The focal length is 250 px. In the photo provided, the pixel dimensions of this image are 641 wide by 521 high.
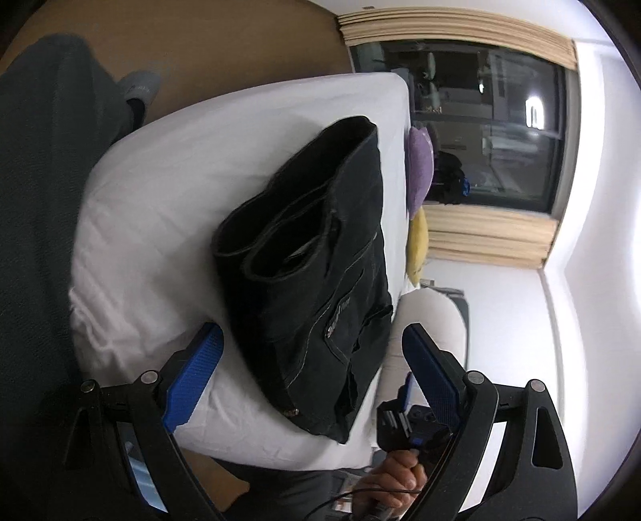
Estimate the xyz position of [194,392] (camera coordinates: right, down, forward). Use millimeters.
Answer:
(-49, 53, 82)

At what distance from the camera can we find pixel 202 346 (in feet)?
0.32

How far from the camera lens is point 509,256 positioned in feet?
8.40

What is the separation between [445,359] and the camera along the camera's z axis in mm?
83

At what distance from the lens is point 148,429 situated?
4.6cm

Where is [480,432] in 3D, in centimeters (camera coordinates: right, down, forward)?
(4.6, 4.8, 4.4)

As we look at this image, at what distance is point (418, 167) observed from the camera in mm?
912

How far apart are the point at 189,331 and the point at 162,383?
0.04m

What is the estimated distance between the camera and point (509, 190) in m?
2.33

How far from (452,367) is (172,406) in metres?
0.10

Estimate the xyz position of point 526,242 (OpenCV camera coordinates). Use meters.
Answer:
(2.670, -0.250, 2.261)

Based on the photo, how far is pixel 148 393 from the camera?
0.198 ft

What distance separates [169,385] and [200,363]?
0.02m

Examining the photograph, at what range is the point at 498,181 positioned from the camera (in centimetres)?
239.1

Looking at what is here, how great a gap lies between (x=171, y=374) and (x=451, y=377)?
0.10 metres

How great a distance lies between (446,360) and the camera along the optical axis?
0.08 metres
